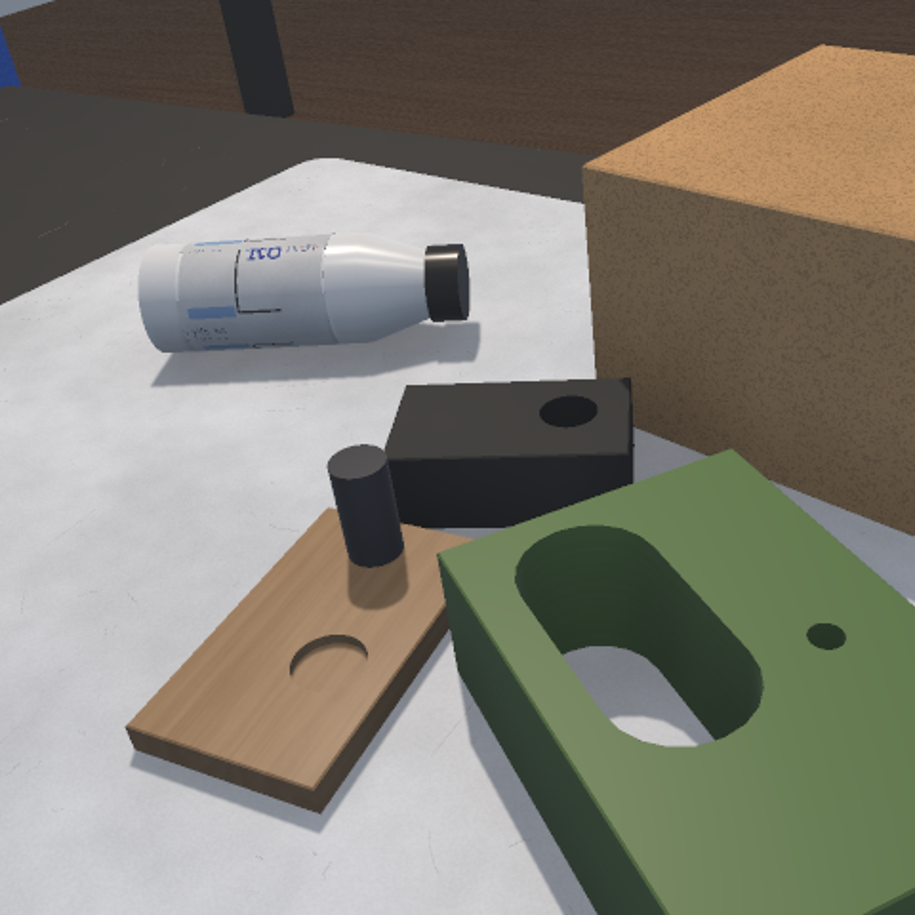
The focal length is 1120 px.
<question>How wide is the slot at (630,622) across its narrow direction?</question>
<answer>1.4 in</answer>
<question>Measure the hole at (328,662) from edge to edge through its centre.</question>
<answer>0.8 in</answer>
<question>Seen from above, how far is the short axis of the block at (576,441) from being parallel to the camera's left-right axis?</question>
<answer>77°</answer>
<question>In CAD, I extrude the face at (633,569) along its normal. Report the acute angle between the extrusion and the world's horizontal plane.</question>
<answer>0°</answer>
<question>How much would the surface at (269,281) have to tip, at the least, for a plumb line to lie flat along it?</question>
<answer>38°</answer>
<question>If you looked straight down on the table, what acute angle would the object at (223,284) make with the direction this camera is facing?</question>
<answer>78°</answer>
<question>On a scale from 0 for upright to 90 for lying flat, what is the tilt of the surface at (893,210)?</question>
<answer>90°</answer>
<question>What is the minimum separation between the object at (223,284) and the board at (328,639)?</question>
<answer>4.2 in</answer>
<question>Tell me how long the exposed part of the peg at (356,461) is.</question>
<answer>1.2 in</answer>
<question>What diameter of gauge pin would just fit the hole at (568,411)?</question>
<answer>0.7 in</answer>
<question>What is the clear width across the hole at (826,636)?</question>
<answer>0.3 in</answer>
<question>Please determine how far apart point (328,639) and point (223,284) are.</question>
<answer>7.2 in</answer>
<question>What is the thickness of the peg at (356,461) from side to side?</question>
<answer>0.7 in</answer>
